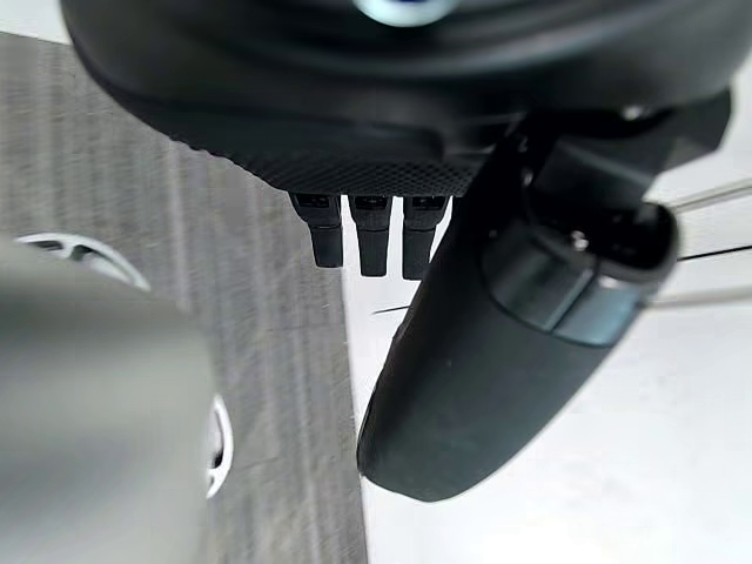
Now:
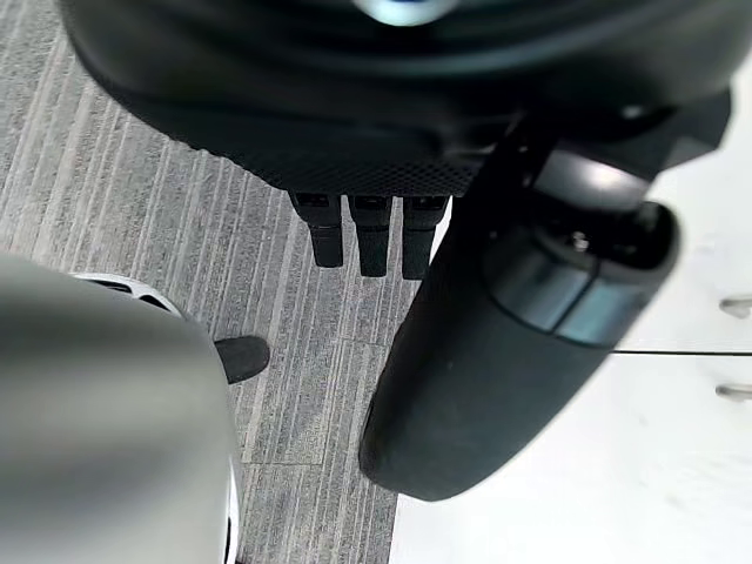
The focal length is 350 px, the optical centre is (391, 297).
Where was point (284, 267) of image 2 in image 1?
[174, 270]
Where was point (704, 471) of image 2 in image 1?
hidden
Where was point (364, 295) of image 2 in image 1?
[274, 278]
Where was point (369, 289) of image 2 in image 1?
[277, 271]
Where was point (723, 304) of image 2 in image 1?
hidden
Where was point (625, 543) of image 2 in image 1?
[541, 447]
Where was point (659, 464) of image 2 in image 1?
hidden
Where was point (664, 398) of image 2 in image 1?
hidden
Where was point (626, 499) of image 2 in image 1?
hidden
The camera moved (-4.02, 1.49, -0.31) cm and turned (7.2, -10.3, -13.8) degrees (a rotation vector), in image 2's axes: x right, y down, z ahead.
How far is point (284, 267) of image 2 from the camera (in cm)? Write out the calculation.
Same point in image 1: (174, 270)
Lens distortion: small
Without the rotation = (174, 270) rotated by (-7.2, 10.3, 13.8) degrees = (260, 275)
Disparity in x = 260 - 284 = -24 px
Pixels from centre = 260 - 391 = -131 px
Depth = (focal length · move right - pixels from centre · move ahead) / disparity = (350 · (-4.02) - (-131) · (-0.31)) / (-24) = (-1407 - 40.61) / (-24) = -1447.61 / (-24) = 60.3 cm
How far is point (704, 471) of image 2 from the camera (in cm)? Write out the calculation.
Same point in image 1: hidden, so can't triangulate
Depth ≈ 26.3 cm
